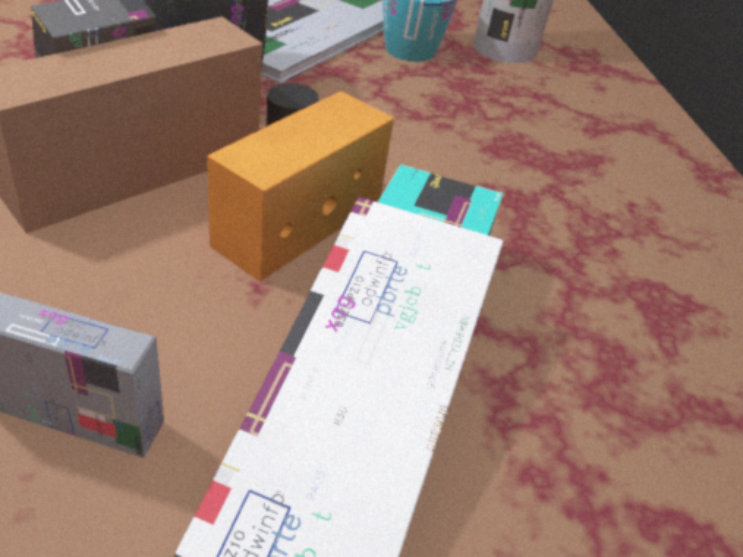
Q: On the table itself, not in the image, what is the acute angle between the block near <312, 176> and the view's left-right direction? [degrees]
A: about 52°
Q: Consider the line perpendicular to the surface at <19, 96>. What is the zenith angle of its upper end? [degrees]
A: about 0°
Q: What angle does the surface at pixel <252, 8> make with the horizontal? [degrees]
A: about 89°
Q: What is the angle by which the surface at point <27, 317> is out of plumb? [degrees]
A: about 90°
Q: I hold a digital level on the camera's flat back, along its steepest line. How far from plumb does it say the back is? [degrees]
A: about 42°
